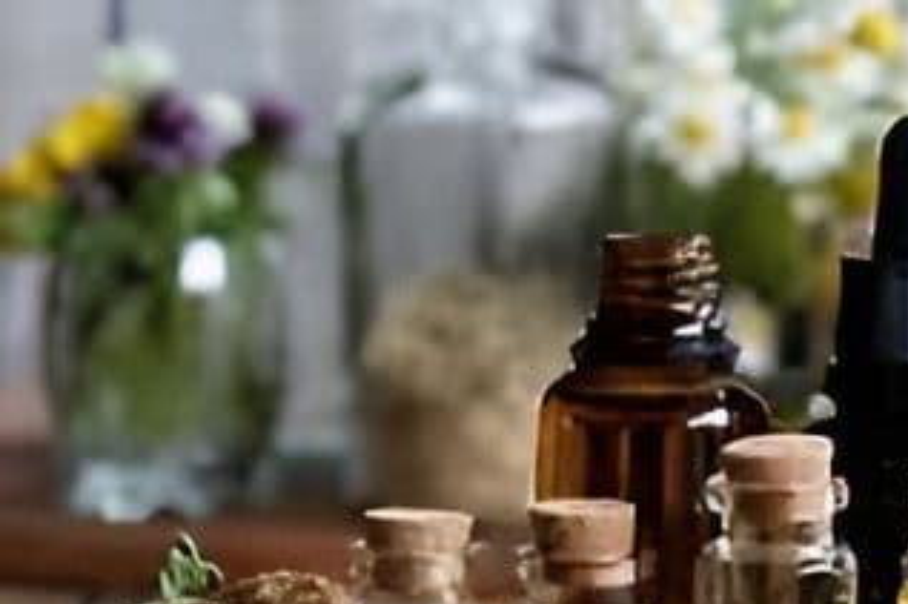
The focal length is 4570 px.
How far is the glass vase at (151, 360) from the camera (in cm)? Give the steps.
Edges: (195, 235), (193, 516)
Real size ≈ 5.5 cm
Size in the image = sqrt((195 - 193)^2 + (516 - 235)^2) = 281 px
Distance from the camera = focal length * real size / size in the image = 4570 * 5.5 / 281 = 89.4 cm
